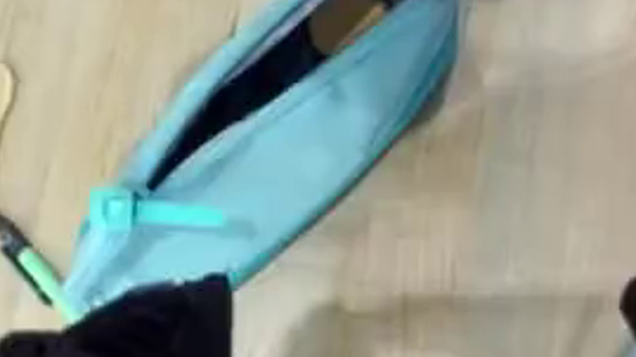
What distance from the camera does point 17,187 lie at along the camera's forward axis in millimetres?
472

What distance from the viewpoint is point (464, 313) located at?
0.41m

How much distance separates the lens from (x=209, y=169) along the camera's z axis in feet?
1.16

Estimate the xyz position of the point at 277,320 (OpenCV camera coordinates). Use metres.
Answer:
(-0.020, 0.071, 0.426)

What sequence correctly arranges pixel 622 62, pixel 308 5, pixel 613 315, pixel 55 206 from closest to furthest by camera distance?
1. pixel 308 5
2. pixel 613 315
3. pixel 622 62
4. pixel 55 206

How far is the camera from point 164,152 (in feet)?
1.15

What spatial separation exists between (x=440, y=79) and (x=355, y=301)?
0.12 m

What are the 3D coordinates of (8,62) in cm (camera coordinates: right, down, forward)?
(-18.0, -6.8, 49.1)

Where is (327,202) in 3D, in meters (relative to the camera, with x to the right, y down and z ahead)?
(0.004, 0.012, 0.412)

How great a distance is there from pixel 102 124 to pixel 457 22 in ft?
0.64

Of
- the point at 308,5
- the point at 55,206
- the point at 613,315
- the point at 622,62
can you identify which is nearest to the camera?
the point at 308,5

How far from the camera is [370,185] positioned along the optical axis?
43.3cm

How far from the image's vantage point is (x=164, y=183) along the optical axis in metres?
0.35

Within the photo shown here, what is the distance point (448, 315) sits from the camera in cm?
41.0

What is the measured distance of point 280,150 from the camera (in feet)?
1.20

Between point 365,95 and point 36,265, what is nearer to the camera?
point 365,95

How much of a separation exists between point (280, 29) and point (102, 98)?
15.2 cm

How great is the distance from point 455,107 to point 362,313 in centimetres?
11.0

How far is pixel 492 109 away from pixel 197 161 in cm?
15.6

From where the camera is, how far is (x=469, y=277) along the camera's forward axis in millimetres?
413

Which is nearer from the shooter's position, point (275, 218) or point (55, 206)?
point (275, 218)

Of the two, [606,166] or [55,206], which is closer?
[606,166]

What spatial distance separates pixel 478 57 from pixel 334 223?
10.7 cm
